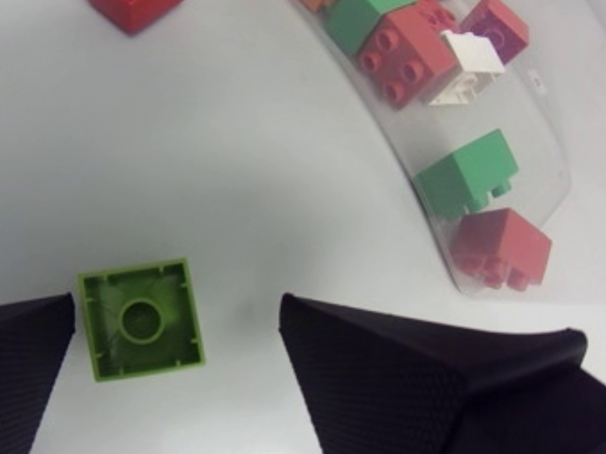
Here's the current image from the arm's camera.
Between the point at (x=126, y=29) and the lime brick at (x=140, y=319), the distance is 11.3 cm.
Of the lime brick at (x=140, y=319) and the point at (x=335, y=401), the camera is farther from the lime brick at (x=140, y=319).
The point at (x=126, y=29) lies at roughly 13.7 cm from the camera.
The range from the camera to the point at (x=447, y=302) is 16.6 cm.
